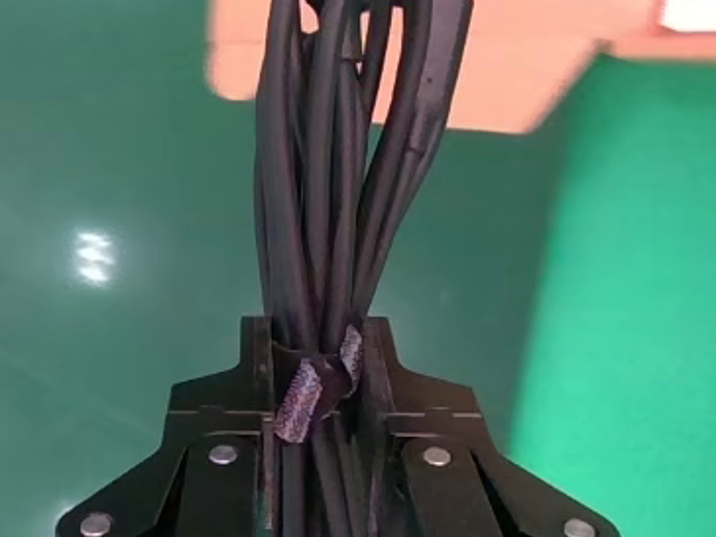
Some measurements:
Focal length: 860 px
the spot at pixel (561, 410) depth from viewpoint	45.9 cm
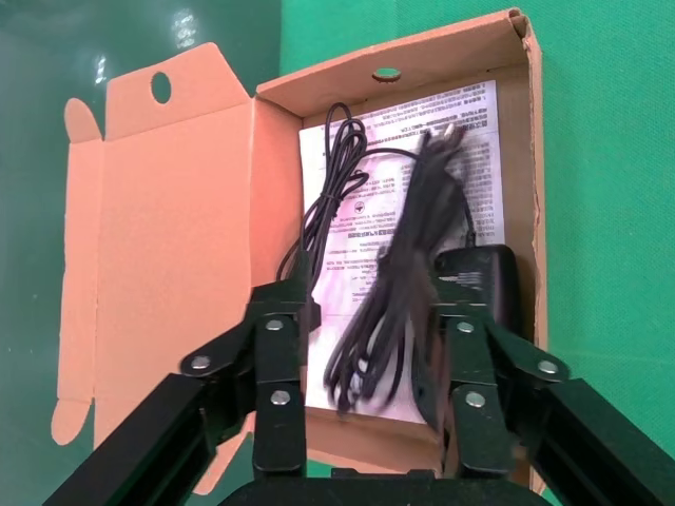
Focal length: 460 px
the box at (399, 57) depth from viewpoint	24.2 cm
